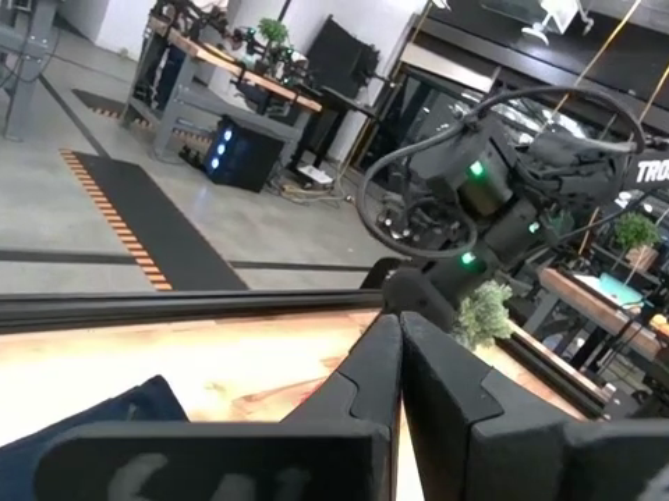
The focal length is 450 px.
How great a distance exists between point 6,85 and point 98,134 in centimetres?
67.3

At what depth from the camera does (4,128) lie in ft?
8.170

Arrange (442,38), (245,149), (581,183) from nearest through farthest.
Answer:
(581,183) < (245,149) < (442,38)

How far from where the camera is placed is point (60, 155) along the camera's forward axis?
253.6 cm

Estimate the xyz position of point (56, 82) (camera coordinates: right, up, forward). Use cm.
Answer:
(-216.7, 131.1, 361.1)

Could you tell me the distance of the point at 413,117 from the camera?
16.023 ft

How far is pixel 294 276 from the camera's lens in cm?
259.3

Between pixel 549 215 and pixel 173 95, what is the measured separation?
10.308ft

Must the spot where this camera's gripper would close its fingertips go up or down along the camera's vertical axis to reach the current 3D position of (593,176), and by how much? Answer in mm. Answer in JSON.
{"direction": "up", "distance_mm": 81}

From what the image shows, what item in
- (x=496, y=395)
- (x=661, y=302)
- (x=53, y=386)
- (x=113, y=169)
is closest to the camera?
(x=496, y=395)

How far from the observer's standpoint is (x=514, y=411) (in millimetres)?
59

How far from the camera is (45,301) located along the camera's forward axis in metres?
0.329

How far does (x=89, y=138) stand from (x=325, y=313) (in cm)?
295.2

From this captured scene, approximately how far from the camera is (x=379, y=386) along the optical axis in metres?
0.069

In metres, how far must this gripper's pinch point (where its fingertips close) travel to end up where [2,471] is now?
0.218

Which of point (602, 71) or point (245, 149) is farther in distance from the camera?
point (602, 71)

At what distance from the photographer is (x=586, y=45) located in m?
4.221

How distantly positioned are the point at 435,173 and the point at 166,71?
3.317 metres

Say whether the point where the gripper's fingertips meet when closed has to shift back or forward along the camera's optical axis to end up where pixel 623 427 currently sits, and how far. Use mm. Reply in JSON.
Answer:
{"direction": "back", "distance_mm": 75}

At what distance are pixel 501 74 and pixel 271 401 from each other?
16.218 feet

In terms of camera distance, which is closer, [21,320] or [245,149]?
[21,320]

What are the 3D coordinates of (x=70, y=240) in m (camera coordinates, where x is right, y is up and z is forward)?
(-1.073, 0.042, 1.877)

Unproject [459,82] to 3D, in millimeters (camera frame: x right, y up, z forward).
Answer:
(1325, 1779, 4731)

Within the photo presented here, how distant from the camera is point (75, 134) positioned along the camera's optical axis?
289.1 cm

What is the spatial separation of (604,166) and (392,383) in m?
0.372

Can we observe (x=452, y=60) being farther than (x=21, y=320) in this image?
Yes

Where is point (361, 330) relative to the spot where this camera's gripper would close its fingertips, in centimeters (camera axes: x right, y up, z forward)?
(1.9, -7.9, 44.9)
